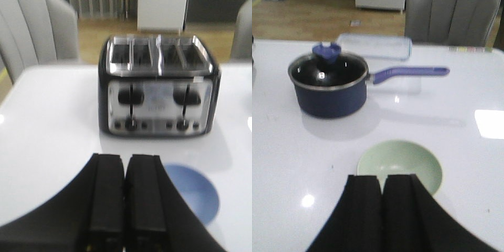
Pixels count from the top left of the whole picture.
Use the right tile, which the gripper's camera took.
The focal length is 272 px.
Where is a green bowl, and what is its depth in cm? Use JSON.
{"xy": [400, 163], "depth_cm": 49.5}
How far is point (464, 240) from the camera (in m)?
0.074
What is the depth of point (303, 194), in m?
0.458
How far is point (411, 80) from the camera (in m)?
0.732
